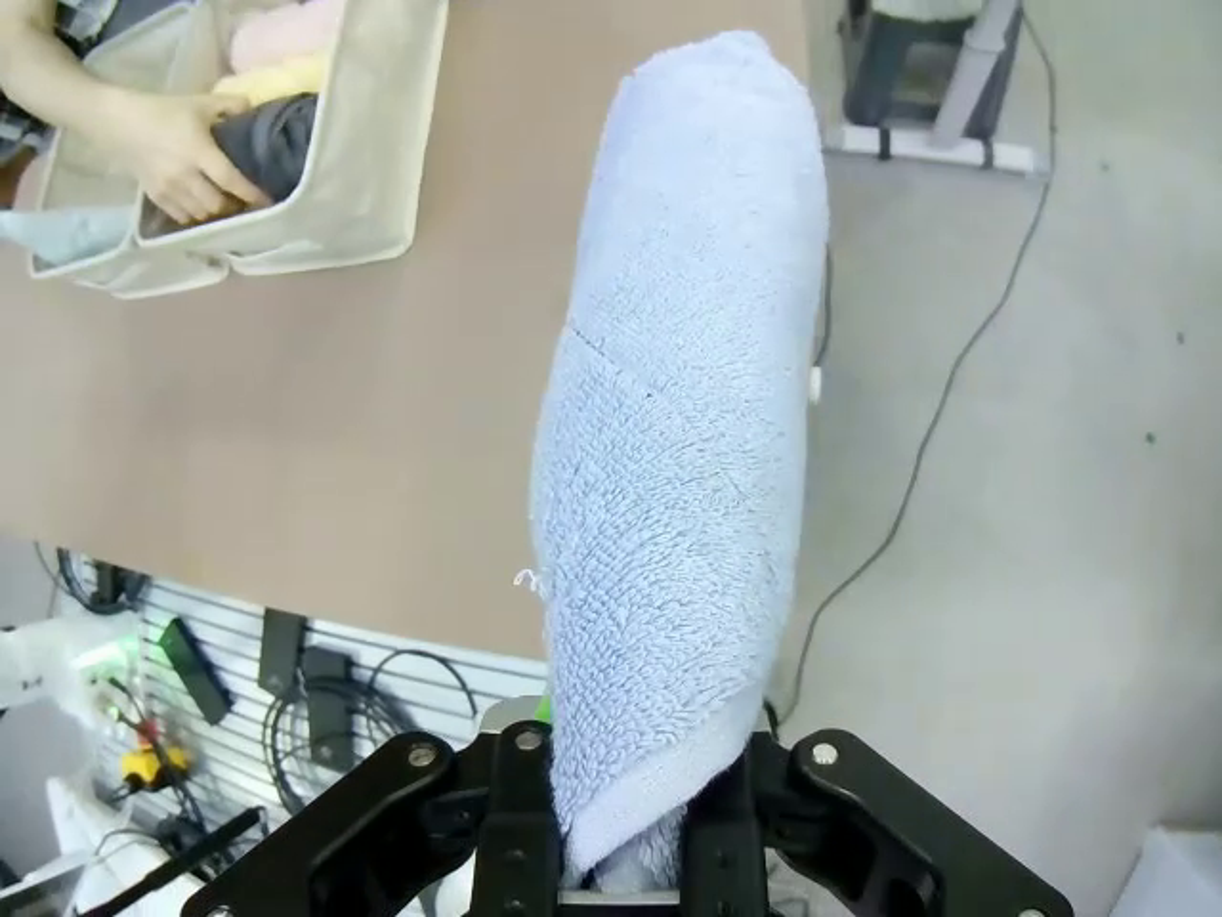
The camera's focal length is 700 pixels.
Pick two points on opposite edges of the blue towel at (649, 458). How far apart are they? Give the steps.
Physical span ~ 4.9 cm
Endpoints: (536, 449), (802, 472)
Span in the image = sqrt((802 - 536)**2 + (472 - 449)**2) = 267 px
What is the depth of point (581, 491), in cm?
11.9
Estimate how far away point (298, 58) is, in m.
0.505
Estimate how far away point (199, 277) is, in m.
0.608
